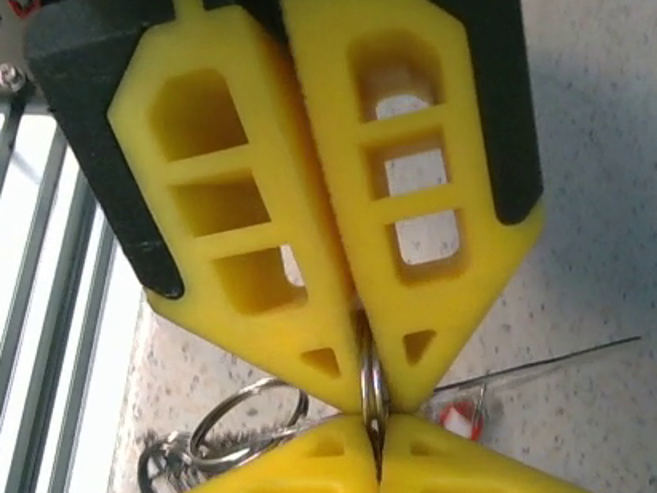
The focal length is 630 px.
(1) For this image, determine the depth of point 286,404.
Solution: about 12.0 inches
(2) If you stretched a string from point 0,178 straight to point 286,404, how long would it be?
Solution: about 7.8 inches
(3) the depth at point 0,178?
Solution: about 13.7 inches
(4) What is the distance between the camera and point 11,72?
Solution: about 13.8 inches
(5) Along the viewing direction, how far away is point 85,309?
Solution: about 12.9 inches
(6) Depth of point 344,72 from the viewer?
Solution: about 2.8 inches
